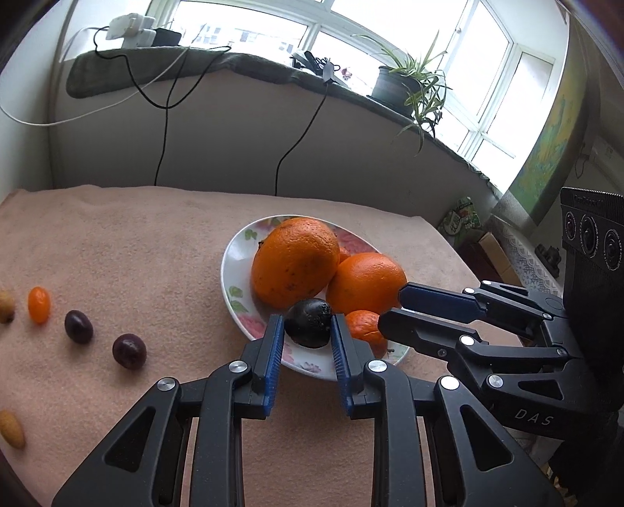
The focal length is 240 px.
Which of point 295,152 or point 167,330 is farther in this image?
point 295,152

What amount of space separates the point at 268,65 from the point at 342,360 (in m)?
0.435

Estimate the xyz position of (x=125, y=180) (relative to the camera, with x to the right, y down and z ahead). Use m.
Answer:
(-0.340, -0.147, 0.335)

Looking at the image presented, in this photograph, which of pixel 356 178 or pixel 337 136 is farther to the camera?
pixel 356 178

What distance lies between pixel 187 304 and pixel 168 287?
0.079 ft

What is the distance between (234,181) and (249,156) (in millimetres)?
57

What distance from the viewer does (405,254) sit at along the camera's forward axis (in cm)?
35.5

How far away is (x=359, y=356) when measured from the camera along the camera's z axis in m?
0.089

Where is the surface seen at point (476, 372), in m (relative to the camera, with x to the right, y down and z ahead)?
(0.070, 0.047, 0.073)

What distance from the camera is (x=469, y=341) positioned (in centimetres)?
8.7

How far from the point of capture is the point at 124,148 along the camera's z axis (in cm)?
29.6

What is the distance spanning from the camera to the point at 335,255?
174 mm

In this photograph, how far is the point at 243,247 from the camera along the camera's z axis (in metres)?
0.203

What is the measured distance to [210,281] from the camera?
19.4 centimetres

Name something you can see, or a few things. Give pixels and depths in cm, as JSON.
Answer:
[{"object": "dark round fruit", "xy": [309, 322], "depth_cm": 11.7}, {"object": "flowered plate", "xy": [234, 269], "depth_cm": 18.2}, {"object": "desk", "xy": [129, 250], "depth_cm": 17.9}]

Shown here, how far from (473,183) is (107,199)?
1051 mm

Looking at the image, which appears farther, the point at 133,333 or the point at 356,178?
the point at 356,178

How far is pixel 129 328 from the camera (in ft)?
0.440
